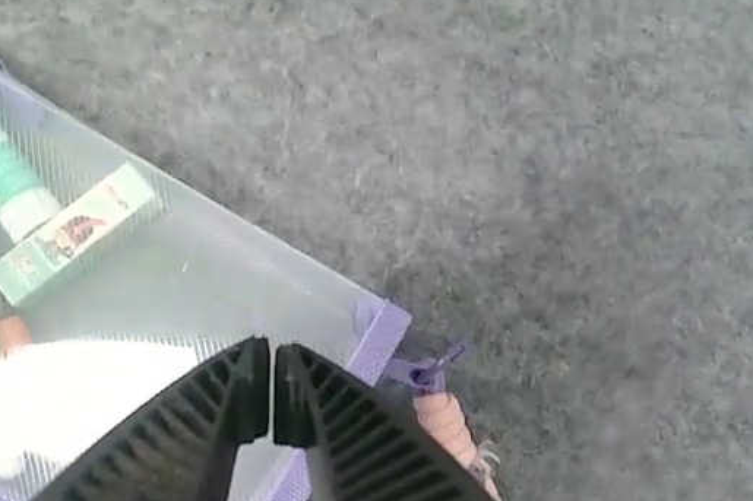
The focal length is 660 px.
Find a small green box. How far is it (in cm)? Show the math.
Position in the image: (123, 193)
Opposite edges: (0, 288), (144, 178)
Apparent span = √((144 - 0)² + (288 - 178)²) = 181 px
Actual span ≈ 6.3 cm
Depth = focal length · actual span / apparent span = 660 · 6.3 / 181 = 23.0 cm
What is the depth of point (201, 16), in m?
0.267
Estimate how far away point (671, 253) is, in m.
0.256
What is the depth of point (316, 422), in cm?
10.7
